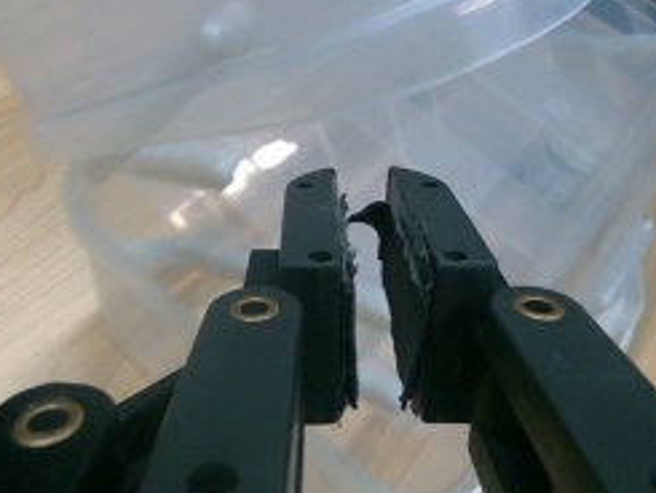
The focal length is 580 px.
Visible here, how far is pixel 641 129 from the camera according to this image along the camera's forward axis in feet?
1.578

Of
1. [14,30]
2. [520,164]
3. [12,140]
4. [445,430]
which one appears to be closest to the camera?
[445,430]

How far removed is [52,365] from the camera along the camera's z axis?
10.85 inches

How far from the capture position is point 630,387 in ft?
0.206

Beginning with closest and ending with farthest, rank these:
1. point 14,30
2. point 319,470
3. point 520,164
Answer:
point 319,470
point 14,30
point 520,164

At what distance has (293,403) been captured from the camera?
0.204 feet

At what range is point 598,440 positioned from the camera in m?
0.056

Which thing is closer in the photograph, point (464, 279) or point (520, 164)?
point (464, 279)

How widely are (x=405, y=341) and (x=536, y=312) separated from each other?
0.079ft

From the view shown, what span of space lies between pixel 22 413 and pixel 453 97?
427 mm

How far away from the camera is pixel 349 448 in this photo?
0.940 feet

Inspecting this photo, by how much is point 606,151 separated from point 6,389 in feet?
1.431

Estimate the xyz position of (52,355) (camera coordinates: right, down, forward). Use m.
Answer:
(-0.133, 0.052, 0.278)

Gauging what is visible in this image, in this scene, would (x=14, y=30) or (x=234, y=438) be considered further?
(x=14, y=30)

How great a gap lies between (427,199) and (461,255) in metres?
0.021

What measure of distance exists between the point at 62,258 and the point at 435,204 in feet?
0.853

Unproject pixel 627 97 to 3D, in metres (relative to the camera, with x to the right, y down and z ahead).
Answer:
(0.259, -0.129, 0.500)

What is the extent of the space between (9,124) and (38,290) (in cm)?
11.8

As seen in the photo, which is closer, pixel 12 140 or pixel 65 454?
pixel 65 454

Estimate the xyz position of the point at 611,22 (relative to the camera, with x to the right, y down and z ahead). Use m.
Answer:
(0.259, -0.205, 0.526)

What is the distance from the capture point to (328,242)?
9.0 cm

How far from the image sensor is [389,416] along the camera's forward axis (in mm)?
299

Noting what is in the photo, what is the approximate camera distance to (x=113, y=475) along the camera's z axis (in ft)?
0.201
